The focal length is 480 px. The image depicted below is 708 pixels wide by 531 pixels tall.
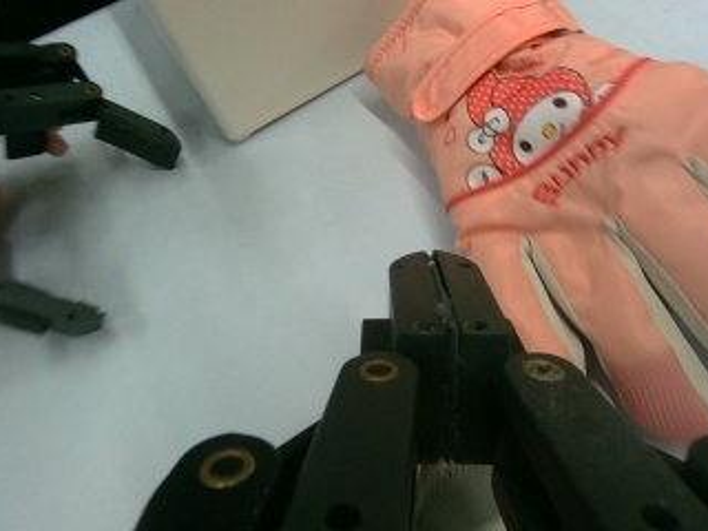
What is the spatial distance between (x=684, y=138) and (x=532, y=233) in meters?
0.053

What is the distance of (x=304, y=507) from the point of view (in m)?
0.048

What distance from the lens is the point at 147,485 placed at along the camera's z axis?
18.0cm

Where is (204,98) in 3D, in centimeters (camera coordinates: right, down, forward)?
(-7.1, -8.1, 23.7)

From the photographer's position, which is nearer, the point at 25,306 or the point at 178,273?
the point at 25,306

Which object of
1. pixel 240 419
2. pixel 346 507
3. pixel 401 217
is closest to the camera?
pixel 346 507

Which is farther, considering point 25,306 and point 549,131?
point 25,306

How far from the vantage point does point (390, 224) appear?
210 millimetres

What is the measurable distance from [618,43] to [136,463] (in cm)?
29.0

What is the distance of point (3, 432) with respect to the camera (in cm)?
20.6

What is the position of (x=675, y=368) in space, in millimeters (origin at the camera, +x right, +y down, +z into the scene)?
(91, 29, 130)

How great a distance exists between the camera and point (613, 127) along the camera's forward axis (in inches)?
5.77

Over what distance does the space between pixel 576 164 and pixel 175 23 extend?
172 mm

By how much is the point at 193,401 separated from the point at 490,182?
14.0cm

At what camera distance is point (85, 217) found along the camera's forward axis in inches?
10.13

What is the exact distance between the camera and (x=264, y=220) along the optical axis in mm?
228

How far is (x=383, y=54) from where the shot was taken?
0.723ft
